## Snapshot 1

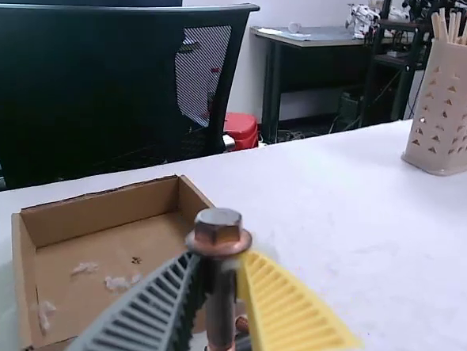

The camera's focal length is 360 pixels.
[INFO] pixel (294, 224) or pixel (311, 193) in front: pixel (294, 224)
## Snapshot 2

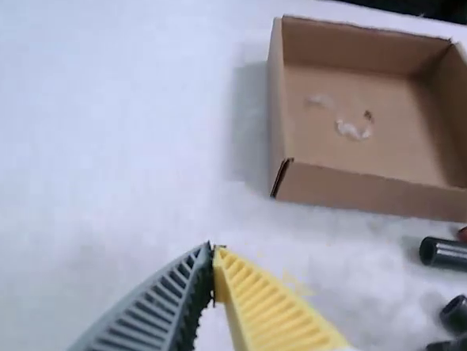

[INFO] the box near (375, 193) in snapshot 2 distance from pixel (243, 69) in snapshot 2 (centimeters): 17
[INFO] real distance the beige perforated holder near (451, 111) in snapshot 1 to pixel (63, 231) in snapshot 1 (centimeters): 48
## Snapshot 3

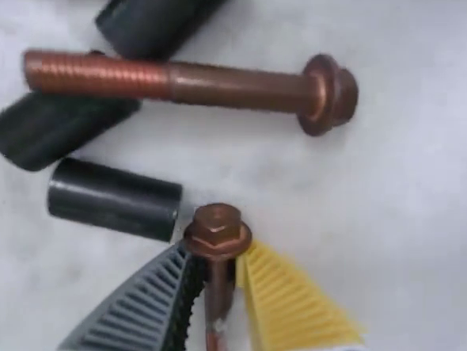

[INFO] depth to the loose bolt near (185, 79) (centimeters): 10
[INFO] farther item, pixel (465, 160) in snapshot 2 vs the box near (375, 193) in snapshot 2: pixel (465, 160) in snapshot 2
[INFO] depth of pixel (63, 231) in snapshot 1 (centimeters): 34
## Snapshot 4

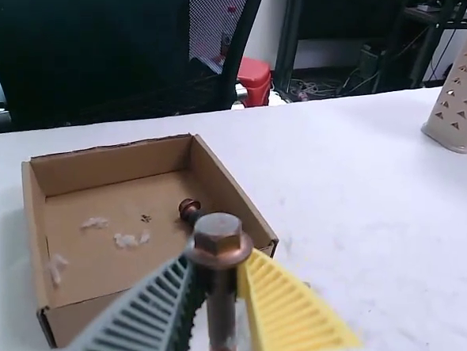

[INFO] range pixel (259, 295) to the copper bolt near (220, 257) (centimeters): 2
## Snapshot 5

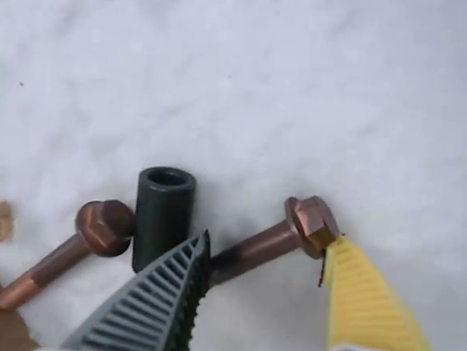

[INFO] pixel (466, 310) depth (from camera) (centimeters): 13
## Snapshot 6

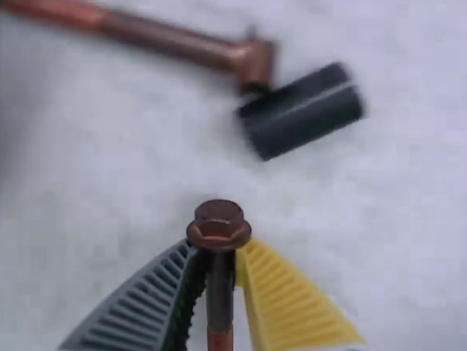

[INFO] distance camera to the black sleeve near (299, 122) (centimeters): 12
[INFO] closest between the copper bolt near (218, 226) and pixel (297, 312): pixel (297, 312)
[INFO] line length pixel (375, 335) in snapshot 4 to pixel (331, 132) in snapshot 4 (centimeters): 31
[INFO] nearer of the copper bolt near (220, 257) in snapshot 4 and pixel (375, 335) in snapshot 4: copper bolt near (220, 257) in snapshot 4
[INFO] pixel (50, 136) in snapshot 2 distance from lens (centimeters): 27
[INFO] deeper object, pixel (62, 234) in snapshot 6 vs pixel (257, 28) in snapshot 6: pixel (62, 234) in snapshot 6
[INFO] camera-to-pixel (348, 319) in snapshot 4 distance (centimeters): 26
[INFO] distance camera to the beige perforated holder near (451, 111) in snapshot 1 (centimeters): 47
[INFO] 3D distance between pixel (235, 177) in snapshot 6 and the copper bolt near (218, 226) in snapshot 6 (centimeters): 3
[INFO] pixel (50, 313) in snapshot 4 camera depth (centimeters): 20
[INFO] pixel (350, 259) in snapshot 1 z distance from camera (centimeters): 32
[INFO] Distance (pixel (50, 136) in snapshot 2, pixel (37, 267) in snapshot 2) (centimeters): 11
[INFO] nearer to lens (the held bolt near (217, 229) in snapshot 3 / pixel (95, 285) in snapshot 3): held bolt near (217, 229) in snapshot 3
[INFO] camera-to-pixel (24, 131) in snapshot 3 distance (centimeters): 10
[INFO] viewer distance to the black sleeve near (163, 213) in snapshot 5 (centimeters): 12
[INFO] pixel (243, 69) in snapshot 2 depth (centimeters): 33
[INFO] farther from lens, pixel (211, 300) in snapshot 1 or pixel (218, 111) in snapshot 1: pixel (218, 111) in snapshot 1
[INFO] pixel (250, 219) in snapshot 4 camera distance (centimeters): 29
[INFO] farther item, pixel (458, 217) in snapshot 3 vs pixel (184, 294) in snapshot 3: pixel (458, 217) in snapshot 3
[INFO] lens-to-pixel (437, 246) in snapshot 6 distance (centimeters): 15
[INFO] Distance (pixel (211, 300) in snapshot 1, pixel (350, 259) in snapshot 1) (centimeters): 23
